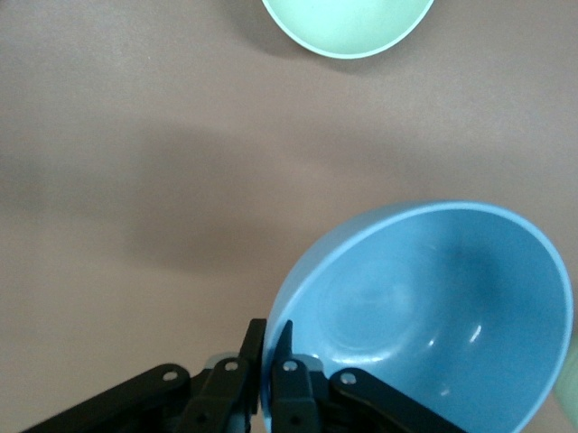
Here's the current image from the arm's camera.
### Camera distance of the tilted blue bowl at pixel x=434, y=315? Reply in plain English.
Around 19.4 cm.

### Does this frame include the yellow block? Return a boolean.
false

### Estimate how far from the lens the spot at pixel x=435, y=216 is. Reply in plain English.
Looks like 16.5 cm.

